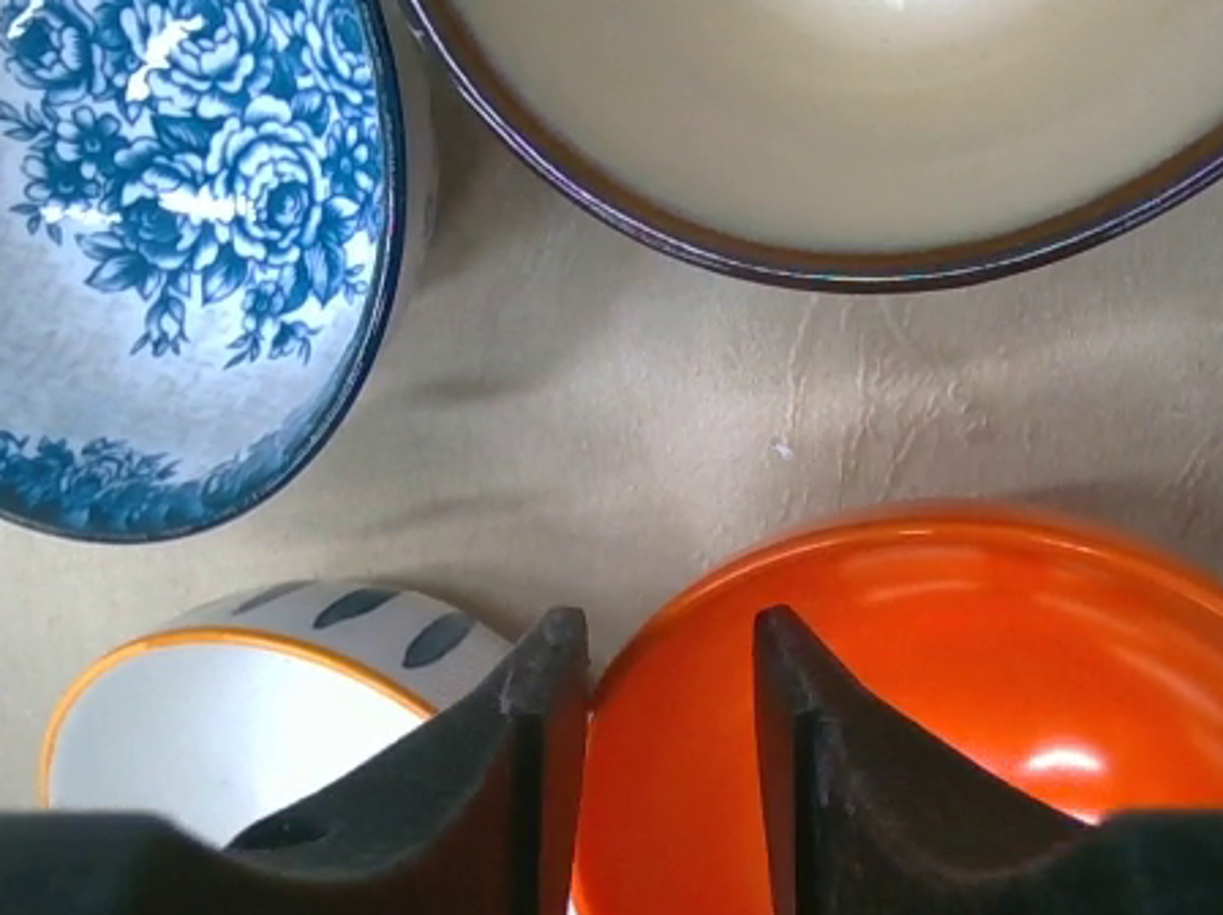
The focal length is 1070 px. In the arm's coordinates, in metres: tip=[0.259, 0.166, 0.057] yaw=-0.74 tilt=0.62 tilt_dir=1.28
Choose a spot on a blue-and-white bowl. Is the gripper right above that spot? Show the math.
Blue-and-white bowl: pixel (110, 162)
Spot straight below the gripper: (669, 631)
Offset right in the image: about -0.111 m
Offset up in the image: about 0.062 m
Image right, in the arm's axes = (cos(yaw), sin(yaw)) = (cos(-0.74), sin(-0.74)) = (0.738, -0.674)
Image up, in the arm's axes = (-sin(yaw), cos(yaw)) = (0.674, 0.738)
Move = offset right * image right + offset up * image up = -0.111 * (0.738, -0.674) + 0.062 * (0.674, 0.738) = (-0.040, 0.121) m
New position = tip + move = (0.259, 0.166) + (-0.040, 0.121) = (0.219, 0.287) m
Length of the move = sqrt((-0.040)^2 + 0.121^2) = 0.127 m
Lined up (within 0.02 m)? 0.127 >= 0.02, so no
